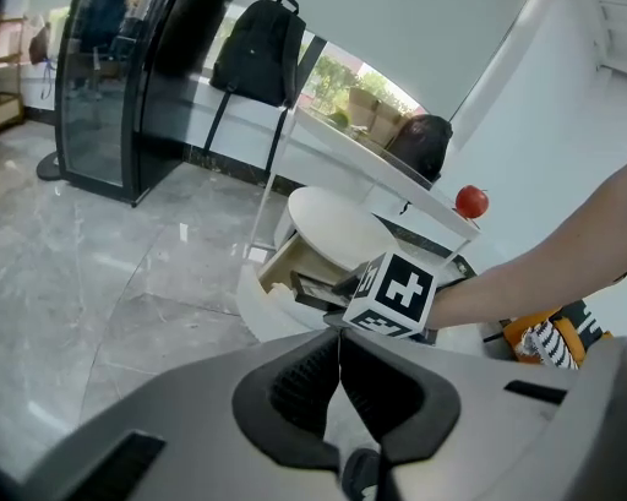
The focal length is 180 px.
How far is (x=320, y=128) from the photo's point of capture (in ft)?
0.920

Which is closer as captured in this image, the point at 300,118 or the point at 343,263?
the point at 300,118

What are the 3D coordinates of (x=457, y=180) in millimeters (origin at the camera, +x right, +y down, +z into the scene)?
(944, -463, 960)

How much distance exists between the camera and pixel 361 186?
0.988m

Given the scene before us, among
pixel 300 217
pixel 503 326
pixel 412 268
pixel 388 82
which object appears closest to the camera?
pixel 412 268

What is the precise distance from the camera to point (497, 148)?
77.2cm

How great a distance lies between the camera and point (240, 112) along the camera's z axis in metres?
0.697

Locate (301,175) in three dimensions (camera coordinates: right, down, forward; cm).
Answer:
(-6.8, -39.3, 93.9)

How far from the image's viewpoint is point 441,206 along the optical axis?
245mm

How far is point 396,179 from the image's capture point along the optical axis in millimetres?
245

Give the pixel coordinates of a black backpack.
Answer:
[260,53]

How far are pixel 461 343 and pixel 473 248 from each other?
1.187 metres

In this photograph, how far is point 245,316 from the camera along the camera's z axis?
1.271 ft

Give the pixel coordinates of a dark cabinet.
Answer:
(145, 65)

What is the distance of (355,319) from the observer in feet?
0.621

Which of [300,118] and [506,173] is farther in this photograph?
[506,173]

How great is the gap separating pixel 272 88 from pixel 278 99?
5.6 cm

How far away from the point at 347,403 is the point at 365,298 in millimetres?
425

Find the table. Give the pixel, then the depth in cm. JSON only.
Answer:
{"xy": [339, 224], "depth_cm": 62.0}

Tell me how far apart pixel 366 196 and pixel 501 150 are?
3.409ft
